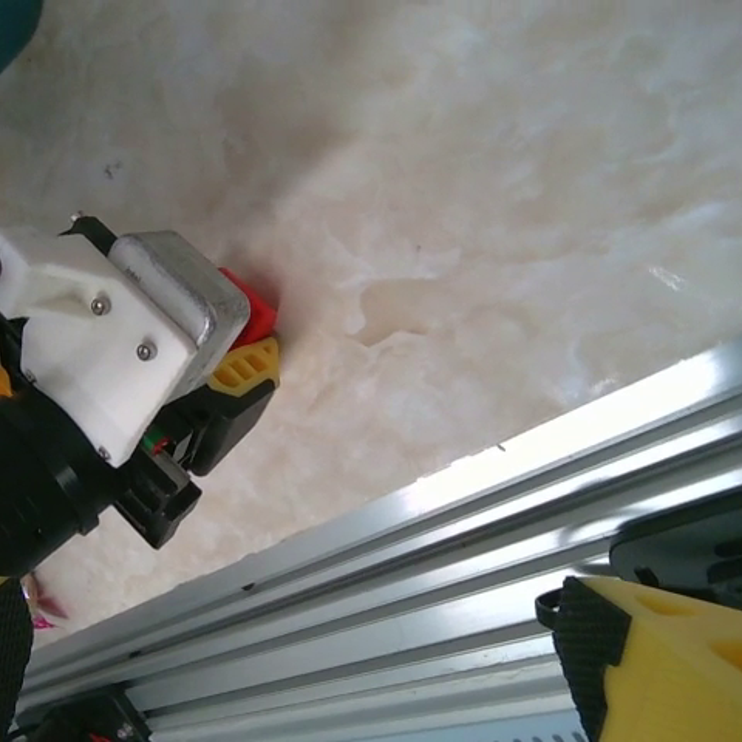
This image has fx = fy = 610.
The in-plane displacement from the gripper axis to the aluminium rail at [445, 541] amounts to 7.6 cm right and 12.9 cm down.
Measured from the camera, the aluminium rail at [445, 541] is 29.6 cm away.
